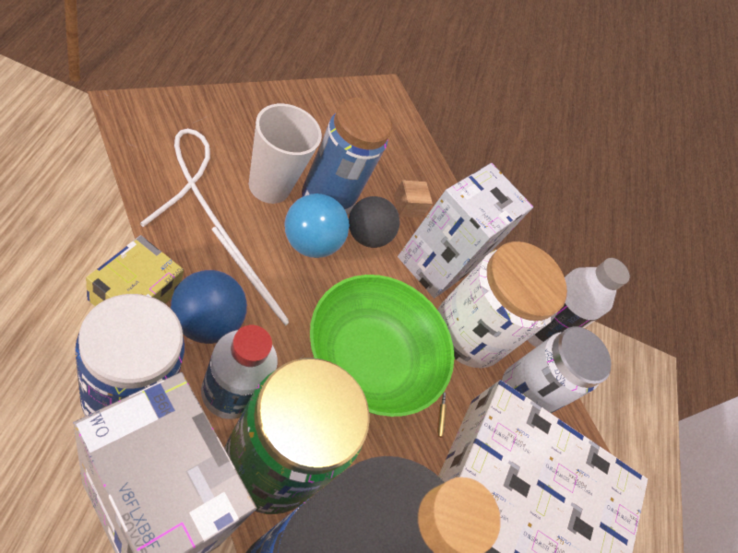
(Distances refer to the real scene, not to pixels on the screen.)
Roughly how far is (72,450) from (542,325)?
1.383 feet

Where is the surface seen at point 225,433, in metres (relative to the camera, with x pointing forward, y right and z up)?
(0.546, -0.125, -0.138)

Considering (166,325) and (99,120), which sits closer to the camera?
(166,325)

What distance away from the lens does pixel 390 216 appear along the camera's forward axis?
2.178ft

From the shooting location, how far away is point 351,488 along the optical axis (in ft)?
1.006

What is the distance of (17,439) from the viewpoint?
49.0cm

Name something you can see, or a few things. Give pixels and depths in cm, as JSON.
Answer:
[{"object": "ball", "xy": [374, 221], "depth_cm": 65.7}, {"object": "bottle", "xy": [237, 370], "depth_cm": 48.4}, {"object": "box", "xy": [135, 274], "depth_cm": 54.5}, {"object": "jar", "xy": [503, 303], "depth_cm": 57.3}]

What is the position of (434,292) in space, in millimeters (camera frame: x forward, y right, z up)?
(690, 73, -18)

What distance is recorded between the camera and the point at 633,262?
2.231 meters

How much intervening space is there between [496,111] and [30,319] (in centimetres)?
212.9

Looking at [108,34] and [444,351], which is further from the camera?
[108,34]

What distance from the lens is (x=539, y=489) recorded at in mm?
555

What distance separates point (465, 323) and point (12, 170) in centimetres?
46.4

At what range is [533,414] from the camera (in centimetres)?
59.3

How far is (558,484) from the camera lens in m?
0.564

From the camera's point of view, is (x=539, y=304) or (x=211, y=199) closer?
(x=539, y=304)

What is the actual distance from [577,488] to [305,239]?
13.64 inches

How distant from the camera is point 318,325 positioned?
60.5 centimetres
